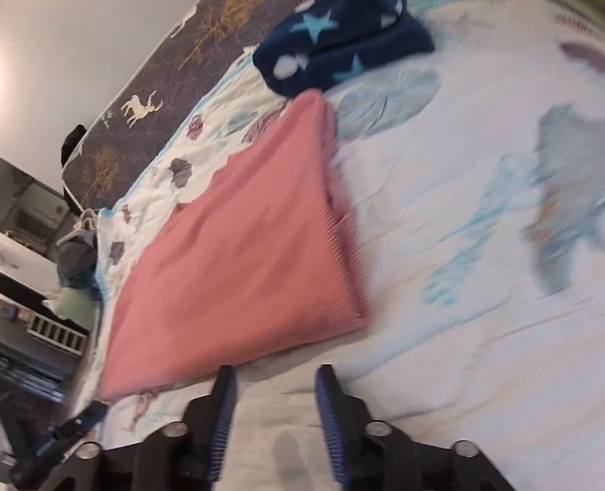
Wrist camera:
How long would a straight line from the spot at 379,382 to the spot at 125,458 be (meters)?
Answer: Estimated: 0.095 meters.
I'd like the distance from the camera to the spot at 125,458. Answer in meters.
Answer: Roughly 0.056 meters from the viewpoint.
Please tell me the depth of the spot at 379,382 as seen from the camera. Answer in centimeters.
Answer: It's roughly 10.7 centimeters from the lens.
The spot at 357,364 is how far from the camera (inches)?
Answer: It's roughly 4.6 inches from the lens.
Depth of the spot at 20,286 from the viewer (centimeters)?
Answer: About 237.6 centimeters.
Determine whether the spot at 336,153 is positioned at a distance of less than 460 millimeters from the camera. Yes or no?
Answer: yes
